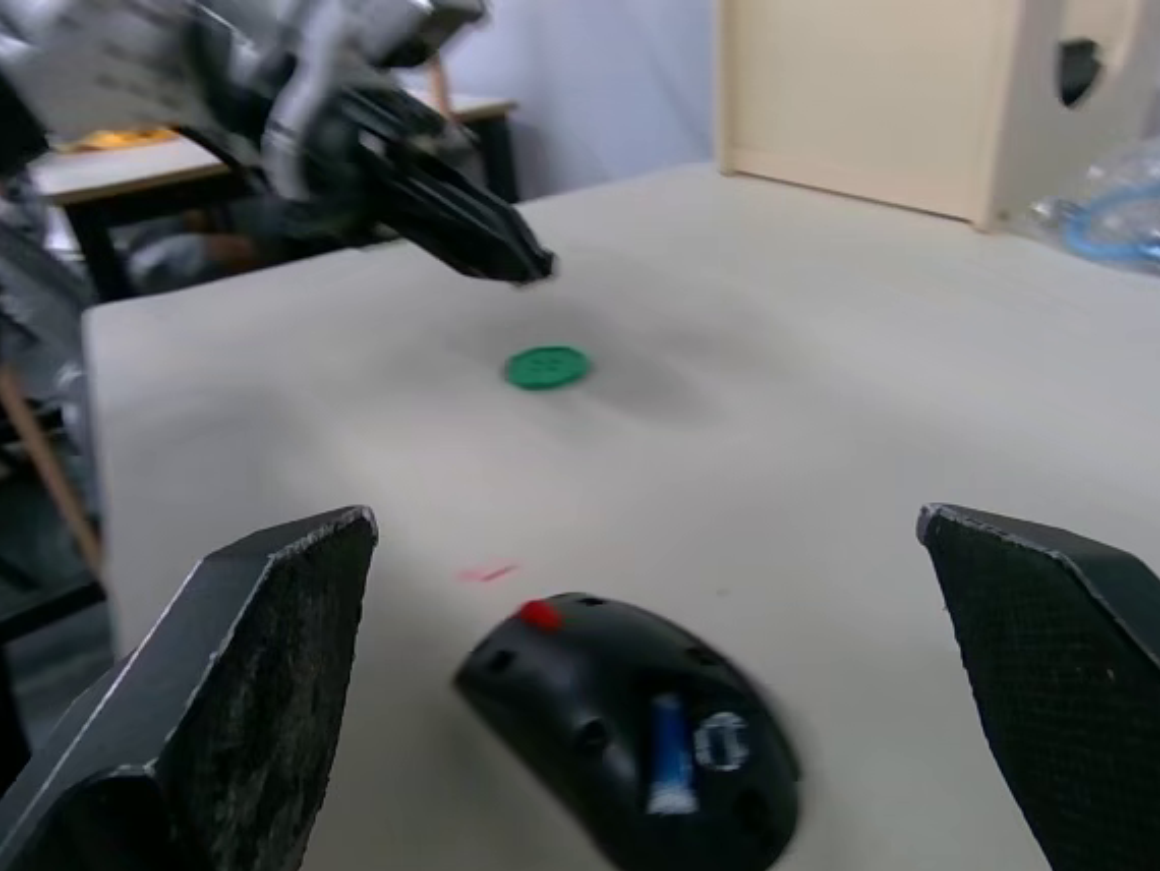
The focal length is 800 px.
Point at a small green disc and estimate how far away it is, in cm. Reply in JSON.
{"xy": [544, 367], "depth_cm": 44.1}
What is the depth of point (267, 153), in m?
0.304
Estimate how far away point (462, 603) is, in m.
0.288
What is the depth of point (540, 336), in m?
0.485
